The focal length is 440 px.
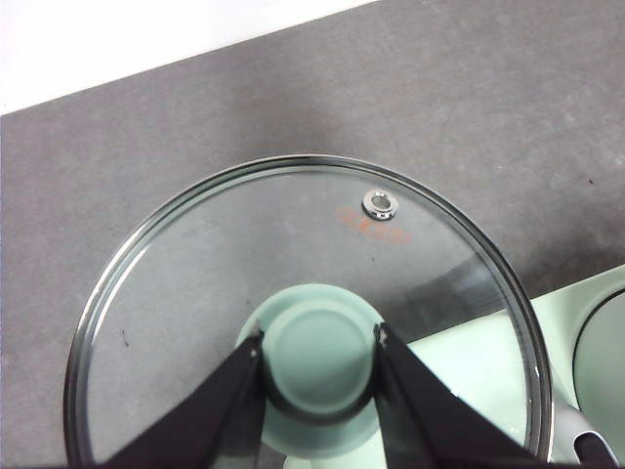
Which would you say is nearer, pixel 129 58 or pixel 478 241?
pixel 478 241

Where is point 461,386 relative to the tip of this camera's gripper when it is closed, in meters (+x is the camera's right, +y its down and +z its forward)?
(0.077, 0.054, 0.122)

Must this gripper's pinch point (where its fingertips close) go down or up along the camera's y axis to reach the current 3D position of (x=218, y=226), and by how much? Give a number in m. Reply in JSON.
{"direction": "up", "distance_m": 0.033}

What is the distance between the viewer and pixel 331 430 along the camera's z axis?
10.5 centimetres

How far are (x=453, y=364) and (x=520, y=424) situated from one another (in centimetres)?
10.7

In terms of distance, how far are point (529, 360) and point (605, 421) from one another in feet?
0.618

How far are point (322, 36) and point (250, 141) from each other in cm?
15.4

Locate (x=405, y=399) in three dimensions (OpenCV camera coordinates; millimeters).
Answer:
(16, 31, 85)

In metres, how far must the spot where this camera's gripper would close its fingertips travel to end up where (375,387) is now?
0.019

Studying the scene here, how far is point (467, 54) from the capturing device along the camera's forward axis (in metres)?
0.486

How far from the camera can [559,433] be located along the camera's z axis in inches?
9.55

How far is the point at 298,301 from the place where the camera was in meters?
0.115

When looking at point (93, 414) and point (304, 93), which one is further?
point (304, 93)

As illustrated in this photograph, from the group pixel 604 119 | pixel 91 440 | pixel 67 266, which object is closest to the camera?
pixel 91 440

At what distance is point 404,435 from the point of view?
8.9 cm

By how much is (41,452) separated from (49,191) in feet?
0.785

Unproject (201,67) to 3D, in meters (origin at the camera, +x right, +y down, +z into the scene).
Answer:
(-0.130, -0.184, 0.491)

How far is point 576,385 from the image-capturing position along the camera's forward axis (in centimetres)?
30.9

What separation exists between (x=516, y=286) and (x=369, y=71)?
14.88 inches

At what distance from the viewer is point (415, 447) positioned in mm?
82

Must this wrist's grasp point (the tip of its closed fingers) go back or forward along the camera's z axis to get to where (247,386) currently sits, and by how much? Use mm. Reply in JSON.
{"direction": "back", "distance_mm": 30}

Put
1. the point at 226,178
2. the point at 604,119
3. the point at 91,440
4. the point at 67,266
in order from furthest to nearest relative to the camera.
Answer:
the point at 604,119 → the point at 67,266 → the point at 226,178 → the point at 91,440

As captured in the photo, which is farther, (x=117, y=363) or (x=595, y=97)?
(x=595, y=97)

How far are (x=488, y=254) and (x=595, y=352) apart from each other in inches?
8.09

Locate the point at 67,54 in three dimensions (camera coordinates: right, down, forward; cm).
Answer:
(-24.4, -17.5, 43.2)

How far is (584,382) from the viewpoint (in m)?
0.303

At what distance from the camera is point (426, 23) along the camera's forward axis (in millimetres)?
503
